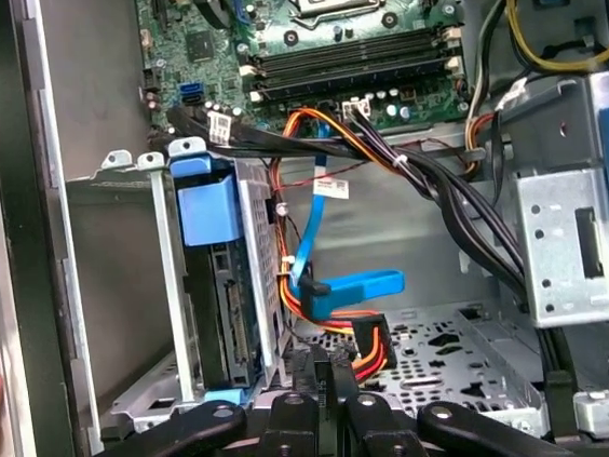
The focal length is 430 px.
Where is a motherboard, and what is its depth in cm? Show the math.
Position in the image: (261, 27)
Edge pixels: (140, 35), (460, 35)
Span in the image = 460 - 140 = 320 px
Actual span ≈ 24.0 cm
Distance from the camera = focal length × actual span / span in the image = 430 × 24.0 / 320 = 32.2 cm
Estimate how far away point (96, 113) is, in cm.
26.6
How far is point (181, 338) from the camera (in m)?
0.20
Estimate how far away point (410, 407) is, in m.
0.20
